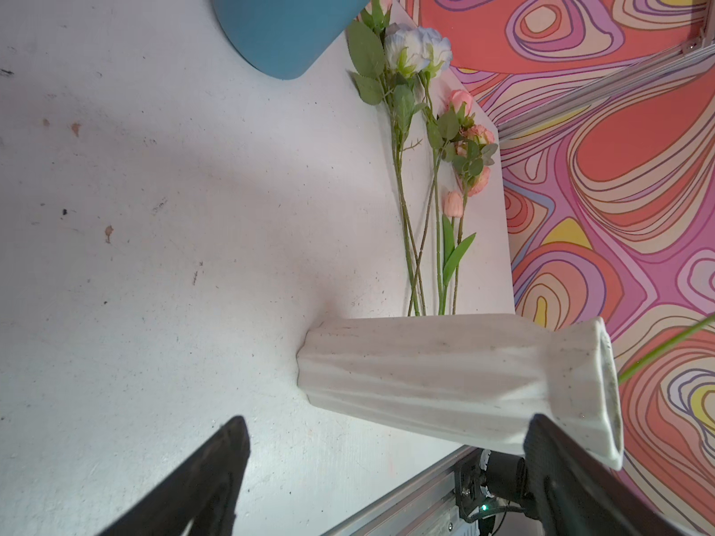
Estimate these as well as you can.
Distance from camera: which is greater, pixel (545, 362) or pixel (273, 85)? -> Pixel (273, 85)
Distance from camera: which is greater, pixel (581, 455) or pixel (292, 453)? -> Pixel (292, 453)
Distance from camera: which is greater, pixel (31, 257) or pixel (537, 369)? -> Pixel (31, 257)
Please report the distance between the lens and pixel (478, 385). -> 16.3 cm
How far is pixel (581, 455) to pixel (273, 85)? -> 35.6 cm
